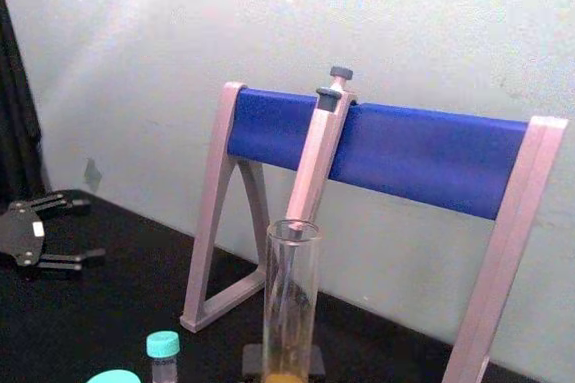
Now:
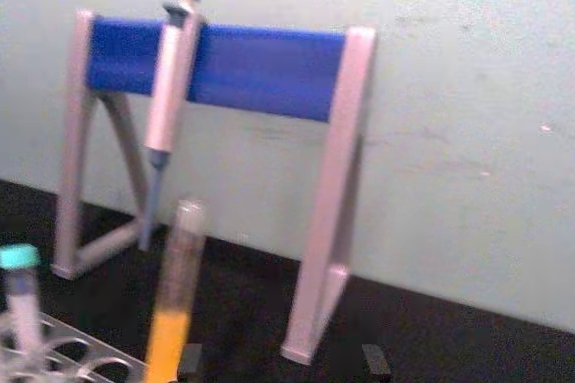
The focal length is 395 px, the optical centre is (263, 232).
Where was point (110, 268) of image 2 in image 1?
[231, 323]
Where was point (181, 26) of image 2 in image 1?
[331, 108]
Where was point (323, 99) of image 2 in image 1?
[490, 192]
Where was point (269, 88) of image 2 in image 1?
[423, 174]
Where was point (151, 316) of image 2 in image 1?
out of view
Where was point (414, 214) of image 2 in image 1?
out of view
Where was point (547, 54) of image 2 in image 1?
out of view
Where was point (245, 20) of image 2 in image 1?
[389, 84]
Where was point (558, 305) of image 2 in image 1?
out of view
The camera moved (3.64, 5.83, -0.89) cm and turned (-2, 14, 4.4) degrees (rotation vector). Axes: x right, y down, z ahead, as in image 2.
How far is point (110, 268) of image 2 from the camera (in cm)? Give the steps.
In image 1: (231, 323)
Lens distortion: small
Without the rotation = (231, 323) rotated by (2, -14, -4.4) degrees = (138, 319)
Shift in y = 319 - 268 = 51 px
Pixels from centre = 319 - 232 = 87 px
Depth = (focal length · move down - pixels from centre · move ahead) / shift = (395 · 5.83 - 87 · (-0.89)) / 51 = (2302.85 - (-77.43)) / 51 = 2380.28 / 51 = 46.7 cm
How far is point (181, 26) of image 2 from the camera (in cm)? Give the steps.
In image 1: (331, 108)
Lens distortion: small
Without the rotation = (331, 108) rotated by (2, -14, -4.4) degrees = (224, 93)
Shift in y = 93 - 26 = 67 px
Pixels from centre = 93 - 232 = -139 px
Depth = (focal length · move down - pixels from centre · move ahead) / shift = (395 · 5.83 - (-139) · (-0.89)) / 67 = (2302.85 - 123.71) / 67 = 2179.14 / 67 = 32.5 cm
